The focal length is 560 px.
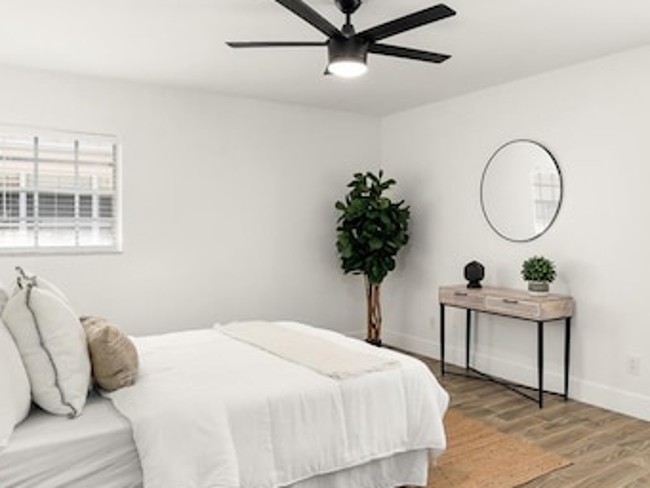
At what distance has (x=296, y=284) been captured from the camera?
19.2 ft

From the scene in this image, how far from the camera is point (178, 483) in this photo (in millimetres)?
2155

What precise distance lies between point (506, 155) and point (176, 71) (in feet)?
9.27

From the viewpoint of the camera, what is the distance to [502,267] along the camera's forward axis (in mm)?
4825

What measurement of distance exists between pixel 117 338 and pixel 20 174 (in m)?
2.82

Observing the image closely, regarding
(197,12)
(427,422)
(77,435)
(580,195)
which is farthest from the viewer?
(580,195)

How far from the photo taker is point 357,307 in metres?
6.25

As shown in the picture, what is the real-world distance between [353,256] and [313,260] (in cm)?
54

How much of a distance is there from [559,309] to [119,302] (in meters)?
3.59

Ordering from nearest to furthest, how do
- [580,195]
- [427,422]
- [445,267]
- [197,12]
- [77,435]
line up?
[77,435] → [427,422] → [197,12] → [580,195] → [445,267]

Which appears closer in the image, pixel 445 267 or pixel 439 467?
pixel 439 467

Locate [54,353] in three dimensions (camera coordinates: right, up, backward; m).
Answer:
(-1.02, -0.42, -2.27)

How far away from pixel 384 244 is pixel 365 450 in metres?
3.09

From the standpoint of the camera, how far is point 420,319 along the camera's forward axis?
19.2 ft

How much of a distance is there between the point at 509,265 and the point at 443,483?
7.66ft

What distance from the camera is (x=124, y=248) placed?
4.98 meters

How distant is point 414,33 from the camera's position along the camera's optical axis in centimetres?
356

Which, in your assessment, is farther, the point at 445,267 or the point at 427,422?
the point at 445,267

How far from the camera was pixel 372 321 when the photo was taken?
5.88 m

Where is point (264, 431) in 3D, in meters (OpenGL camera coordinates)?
(-0.24, -0.78, -2.40)

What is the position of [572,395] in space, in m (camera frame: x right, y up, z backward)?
(1.91, -1.16, -4.18)

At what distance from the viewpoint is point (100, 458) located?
2147mm

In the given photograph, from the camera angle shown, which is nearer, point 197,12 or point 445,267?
point 197,12
